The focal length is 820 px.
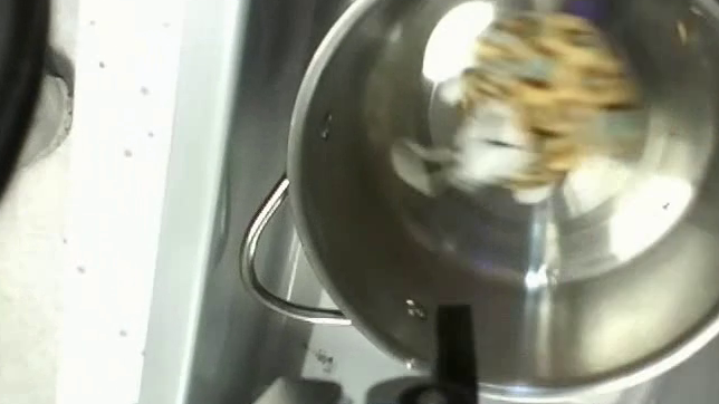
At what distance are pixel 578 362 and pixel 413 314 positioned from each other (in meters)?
0.05

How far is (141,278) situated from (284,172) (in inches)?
2.02

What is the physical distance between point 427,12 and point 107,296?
125mm

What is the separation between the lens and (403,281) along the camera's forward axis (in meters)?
0.26

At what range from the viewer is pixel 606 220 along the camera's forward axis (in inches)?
9.56

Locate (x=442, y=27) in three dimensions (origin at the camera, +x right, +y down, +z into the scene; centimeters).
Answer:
(2.3, -4.7, 22.5)

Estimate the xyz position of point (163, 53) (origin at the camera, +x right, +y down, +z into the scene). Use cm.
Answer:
(-4.8, -3.7, 21.9)

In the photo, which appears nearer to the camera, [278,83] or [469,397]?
[469,397]

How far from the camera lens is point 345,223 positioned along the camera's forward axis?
0.24 metres

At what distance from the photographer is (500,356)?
24.3 centimetres

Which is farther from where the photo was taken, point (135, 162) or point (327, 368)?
point (327, 368)

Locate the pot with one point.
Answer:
(476, 289)

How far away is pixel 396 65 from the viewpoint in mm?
229

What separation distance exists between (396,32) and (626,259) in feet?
0.32

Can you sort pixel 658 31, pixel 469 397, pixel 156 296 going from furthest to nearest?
pixel 156 296, pixel 658 31, pixel 469 397

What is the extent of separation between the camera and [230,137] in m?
0.22

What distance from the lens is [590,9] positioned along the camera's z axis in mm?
213

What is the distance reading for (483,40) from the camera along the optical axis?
0.745 feet
